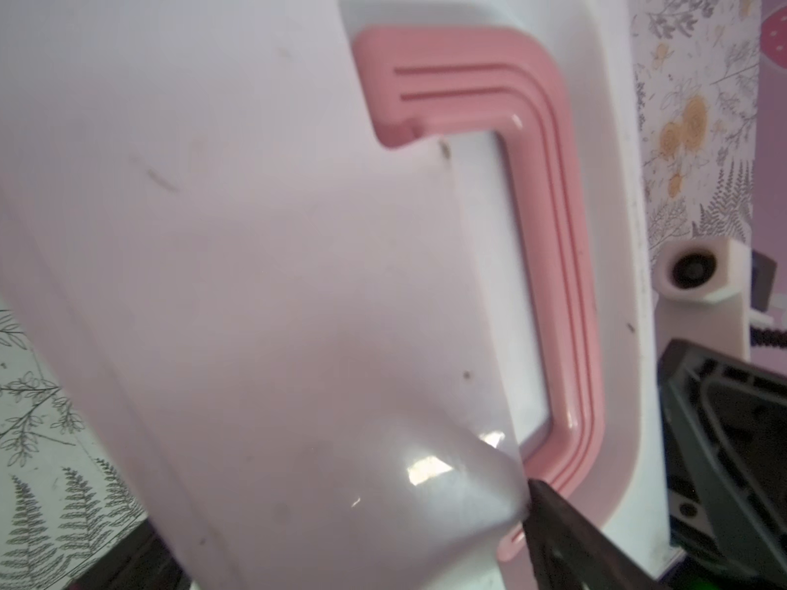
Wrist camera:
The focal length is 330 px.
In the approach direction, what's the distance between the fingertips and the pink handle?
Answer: 0.7 in
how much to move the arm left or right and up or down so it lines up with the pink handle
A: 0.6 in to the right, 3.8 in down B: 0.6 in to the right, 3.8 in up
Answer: B: 0.6 in to the right, 3.8 in up
